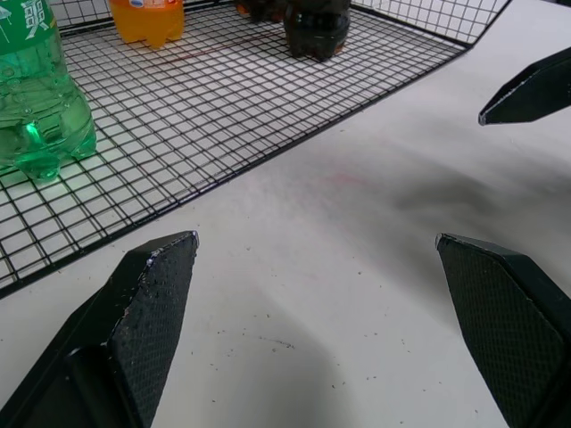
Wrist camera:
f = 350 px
> How far into the scene is the point at (563, 169), counting from the camera? (Unit: m) Tell me briefly.
About 0.233 m.
> Would you say the point at (227, 320) sits under 0.1 m away from the camera?
no
> Please give distance of the point at (491, 101) from the point at (227, 320). (Unit: m) Tell me briefly.
roughly 0.159 m
